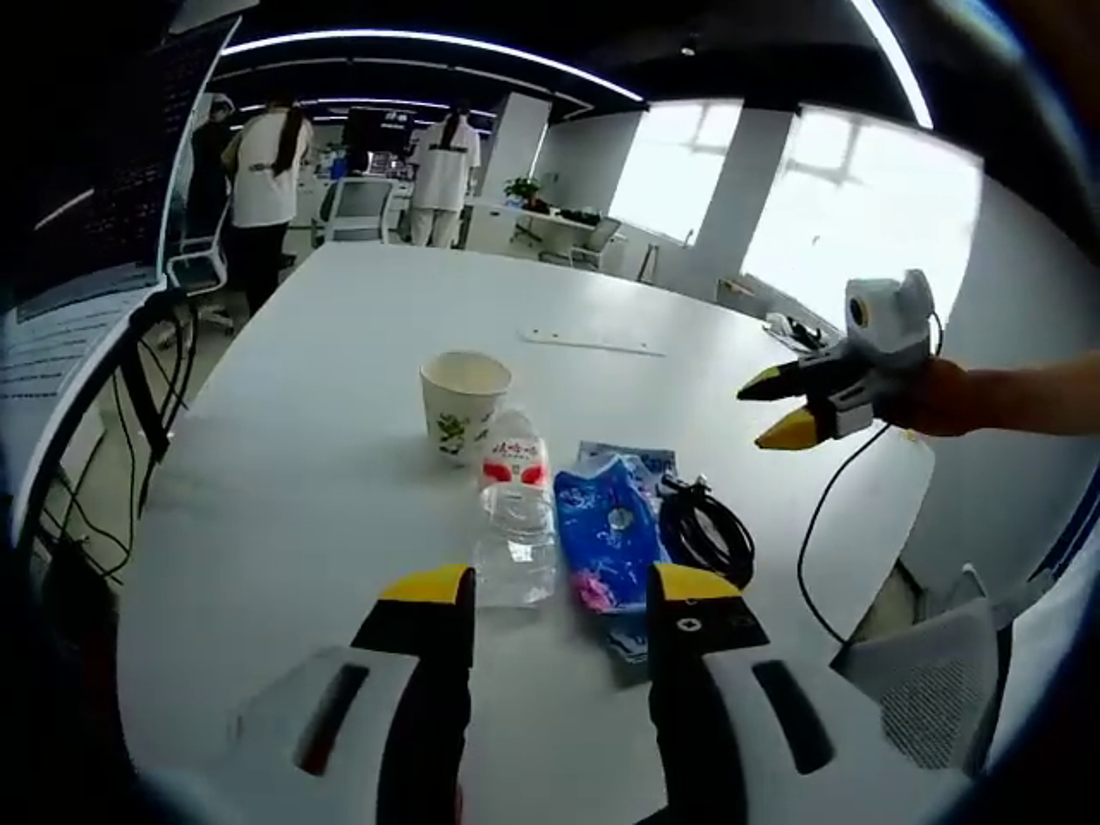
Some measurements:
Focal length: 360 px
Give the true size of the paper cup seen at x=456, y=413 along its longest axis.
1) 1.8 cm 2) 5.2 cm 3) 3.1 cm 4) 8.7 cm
4)
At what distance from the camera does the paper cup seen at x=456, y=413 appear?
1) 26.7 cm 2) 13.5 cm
1)
